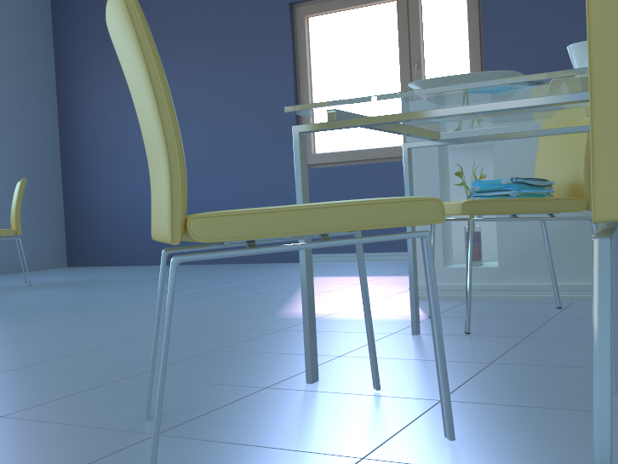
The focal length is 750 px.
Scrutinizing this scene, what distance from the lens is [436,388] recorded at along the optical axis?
1.51 m

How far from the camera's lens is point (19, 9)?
6612 millimetres

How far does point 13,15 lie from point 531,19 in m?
4.35

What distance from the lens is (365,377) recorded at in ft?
5.42

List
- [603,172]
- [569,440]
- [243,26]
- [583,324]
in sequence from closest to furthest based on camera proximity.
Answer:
[603,172], [569,440], [583,324], [243,26]

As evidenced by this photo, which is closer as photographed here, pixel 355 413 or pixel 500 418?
pixel 500 418

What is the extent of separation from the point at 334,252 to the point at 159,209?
4.55m

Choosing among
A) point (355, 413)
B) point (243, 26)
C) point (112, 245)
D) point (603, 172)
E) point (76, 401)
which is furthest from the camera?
point (112, 245)

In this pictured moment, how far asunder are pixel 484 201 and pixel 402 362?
1.93 feet

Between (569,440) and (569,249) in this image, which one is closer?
(569,440)

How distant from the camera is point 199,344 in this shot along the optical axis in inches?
87.4

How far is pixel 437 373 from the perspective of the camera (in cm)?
116

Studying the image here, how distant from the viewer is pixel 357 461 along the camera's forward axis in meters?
1.10

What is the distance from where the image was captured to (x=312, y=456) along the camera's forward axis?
113cm

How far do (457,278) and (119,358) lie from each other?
1.40 m

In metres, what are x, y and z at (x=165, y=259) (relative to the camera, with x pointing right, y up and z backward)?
(-0.26, -0.05, -1.39)

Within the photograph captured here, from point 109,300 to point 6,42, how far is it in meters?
3.76

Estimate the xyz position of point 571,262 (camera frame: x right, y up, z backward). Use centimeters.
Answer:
(95, -11, -271)

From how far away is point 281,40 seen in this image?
5.78 m

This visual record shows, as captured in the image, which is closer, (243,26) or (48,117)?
(243,26)

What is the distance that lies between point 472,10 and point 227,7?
78.3 inches

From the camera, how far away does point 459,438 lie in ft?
3.87

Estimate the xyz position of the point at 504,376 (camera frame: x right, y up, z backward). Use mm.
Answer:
(412, -305, -1584)
